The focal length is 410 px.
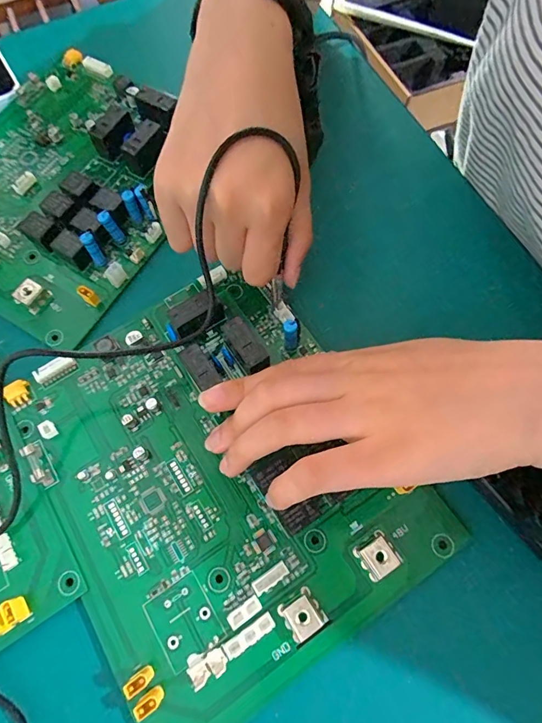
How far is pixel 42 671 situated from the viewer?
0.630ft

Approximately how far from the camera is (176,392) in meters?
0.23

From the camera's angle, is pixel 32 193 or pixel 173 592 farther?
pixel 32 193

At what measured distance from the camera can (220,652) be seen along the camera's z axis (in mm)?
189

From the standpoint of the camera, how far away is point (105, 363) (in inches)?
9.47

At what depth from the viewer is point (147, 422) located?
0.23 metres

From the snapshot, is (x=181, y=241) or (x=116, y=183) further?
(x=116, y=183)

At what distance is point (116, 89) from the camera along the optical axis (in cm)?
30.8

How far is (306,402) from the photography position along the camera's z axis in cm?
18.1

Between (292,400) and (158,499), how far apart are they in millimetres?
94

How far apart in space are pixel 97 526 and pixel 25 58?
365 mm

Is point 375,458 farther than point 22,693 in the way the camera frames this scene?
No

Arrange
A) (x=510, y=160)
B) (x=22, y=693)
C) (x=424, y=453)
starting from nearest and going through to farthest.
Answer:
(x=424, y=453)
(x=22, y=693)
(x=510, y=160)

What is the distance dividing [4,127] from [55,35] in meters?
0.11

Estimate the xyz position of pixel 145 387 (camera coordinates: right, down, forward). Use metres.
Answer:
(-0.073, 0.015, 0.236)

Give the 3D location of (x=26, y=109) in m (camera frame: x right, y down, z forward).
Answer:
(-0.184, -0.190, 0.302)

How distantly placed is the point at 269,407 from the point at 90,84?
30.5 cm

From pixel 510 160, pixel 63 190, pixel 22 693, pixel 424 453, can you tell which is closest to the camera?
pixel 424 453

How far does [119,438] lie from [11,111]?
27.0 cm

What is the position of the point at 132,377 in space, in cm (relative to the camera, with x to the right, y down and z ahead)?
(-8.1, 0.9, 23.9)

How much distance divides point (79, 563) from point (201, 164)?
0.20 meters

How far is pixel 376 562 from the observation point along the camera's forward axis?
0.650 ft

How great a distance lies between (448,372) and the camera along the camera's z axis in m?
0.17
